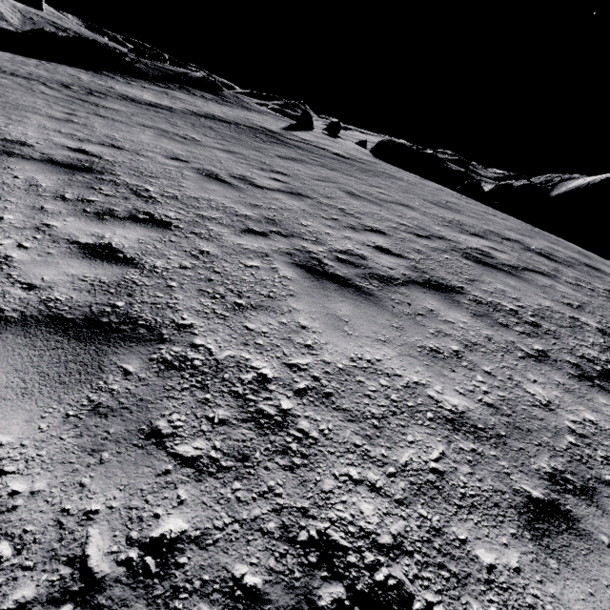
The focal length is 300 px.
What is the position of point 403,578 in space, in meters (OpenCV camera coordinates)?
(0.44, 1.21, 1.36)

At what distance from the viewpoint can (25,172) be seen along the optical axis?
406 centimetres

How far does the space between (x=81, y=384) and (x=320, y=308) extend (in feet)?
6.71

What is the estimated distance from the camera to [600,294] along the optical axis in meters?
6.65

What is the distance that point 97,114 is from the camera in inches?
363

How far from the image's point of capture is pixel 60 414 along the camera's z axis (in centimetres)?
156

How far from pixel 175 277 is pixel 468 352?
3031mm

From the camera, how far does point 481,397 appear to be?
2588 millimetres

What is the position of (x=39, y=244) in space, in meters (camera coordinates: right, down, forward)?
(-2.41, -0.55, 2.77)

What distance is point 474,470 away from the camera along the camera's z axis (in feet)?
6.37

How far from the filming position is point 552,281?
6.40 metres

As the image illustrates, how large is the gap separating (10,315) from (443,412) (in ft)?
10.2

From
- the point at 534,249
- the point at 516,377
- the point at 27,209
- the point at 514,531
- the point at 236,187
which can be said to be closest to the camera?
the point at 514,531

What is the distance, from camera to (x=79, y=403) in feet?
5.36

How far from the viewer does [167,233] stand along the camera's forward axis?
3666 mm

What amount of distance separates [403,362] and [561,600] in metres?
1.59

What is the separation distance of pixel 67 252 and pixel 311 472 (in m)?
2.84

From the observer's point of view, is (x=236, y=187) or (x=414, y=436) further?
(x=236, y=187)

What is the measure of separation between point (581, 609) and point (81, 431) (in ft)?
8.37

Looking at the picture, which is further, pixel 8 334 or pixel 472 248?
pixel 472 248

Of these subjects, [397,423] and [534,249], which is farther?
[534,249]

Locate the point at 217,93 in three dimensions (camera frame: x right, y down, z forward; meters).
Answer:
(-8.64, -20.91, 30.20)

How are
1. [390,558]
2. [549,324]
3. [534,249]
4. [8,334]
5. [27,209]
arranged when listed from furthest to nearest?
[534,249] → [549,324] → [27,209] → [8,334] → [390,558]
